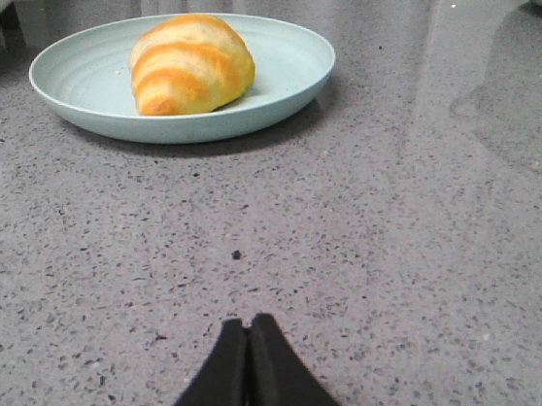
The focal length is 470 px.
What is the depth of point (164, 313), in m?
0.177
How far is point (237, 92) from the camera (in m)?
0.313
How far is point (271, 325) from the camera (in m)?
0.108
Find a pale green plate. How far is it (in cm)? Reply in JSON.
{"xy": [287, 83], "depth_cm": 34.4}
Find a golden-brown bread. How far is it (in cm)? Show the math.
Location: (191, 63)
Opposite edges: (130, 71), (252, 56)
Size in pixels = sqrt((252 - 130)^2 + (71 - 56)^2) = 123 px
True size: about 7.9 cm
Distance = focal length * true size / size in pixels = 470 * 7.9 / 123 = 30.2 cm
